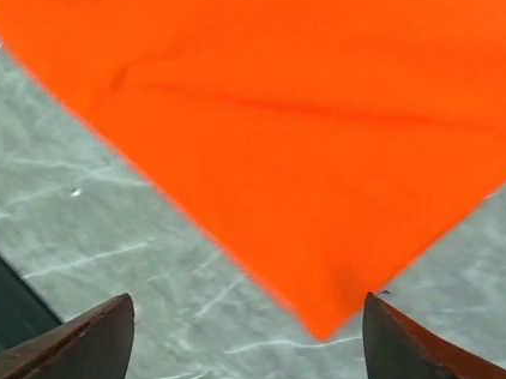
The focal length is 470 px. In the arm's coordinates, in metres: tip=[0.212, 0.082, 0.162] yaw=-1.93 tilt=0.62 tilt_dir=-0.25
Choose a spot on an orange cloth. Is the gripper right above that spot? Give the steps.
Orange cloth: pixel (326, 112)
Spot straight below the gripper: (276, 213)
Offset right in the image ~ 0.030 m
Offset up in the image ~ 0.063 m
Image right, in the arm's axes = (cos(yaw), sin(yaw)) = (cos(-1.93), sin(-1.93)) = (-0.352, -0.936)
Image up, in the arm's axes = (-sin(yaw), cos(yaw)) = (0.936, -0.352)
Move = offset right * image right + offset up * image up = 0.030 * (-0.352, -0.936) + 0.063 * (0.936, -0.352) = (0.048, -0.050) m
Target = tip + move = (0.212, 0.082) + (0.048, -0.050) = (0.260, 0.032) m
Length of the move = sqrt(0.048**2 + (-0.050)**2) = 0.069 m
Lined up (within 0.02 m)? 0.069 >= 0.02, so no
